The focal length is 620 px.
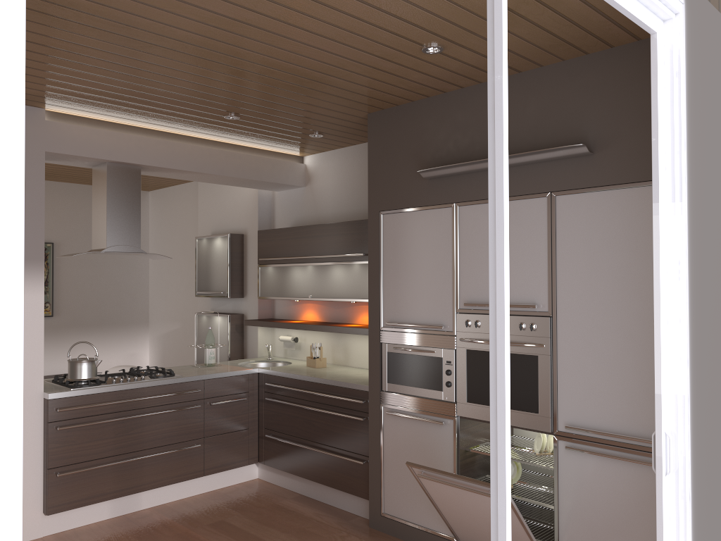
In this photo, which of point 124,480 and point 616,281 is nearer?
point 616,281

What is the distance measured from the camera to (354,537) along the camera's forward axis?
3.89m

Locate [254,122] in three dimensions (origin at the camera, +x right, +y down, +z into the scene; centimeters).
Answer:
(-74, -102, 434)

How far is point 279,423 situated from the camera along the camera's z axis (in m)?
4.81

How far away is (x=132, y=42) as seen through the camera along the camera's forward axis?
9.44 ft

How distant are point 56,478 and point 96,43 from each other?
265 centimetres

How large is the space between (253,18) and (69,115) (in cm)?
208

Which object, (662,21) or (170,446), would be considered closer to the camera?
(662,21)

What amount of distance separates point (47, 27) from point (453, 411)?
280 cm

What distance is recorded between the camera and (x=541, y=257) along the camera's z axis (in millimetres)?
3221

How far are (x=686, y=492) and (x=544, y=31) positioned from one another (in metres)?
1.95

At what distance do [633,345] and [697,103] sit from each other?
1112mm

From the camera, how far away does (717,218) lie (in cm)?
251

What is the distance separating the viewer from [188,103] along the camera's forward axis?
3866mm

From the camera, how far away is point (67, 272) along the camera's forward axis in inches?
271

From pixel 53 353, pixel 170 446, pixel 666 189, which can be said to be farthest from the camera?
pixel 53 353

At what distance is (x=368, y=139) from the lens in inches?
161

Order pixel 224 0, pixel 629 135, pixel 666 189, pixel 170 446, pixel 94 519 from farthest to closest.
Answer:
pixel 170 446 > pixel 94 519 > pixel 629 135 > pixel 224 0 > pixel 666 189

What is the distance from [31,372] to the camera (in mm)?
3888

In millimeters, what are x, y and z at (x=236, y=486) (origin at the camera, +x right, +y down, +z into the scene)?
(-972, 1688, 4884)

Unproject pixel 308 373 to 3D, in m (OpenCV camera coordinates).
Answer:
(-0.40, 0.78, 4.70)

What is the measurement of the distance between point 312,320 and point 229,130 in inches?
69.4

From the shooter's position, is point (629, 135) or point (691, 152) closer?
point (691, 152)
